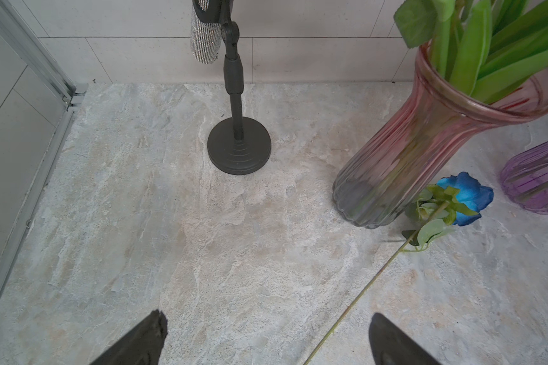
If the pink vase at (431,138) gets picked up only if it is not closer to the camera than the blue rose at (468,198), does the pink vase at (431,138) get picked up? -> No.
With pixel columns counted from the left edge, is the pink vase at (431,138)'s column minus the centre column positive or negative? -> Positive.
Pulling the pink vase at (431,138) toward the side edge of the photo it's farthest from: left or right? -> Left.
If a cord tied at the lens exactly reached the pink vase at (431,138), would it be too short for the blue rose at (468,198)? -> Yes.
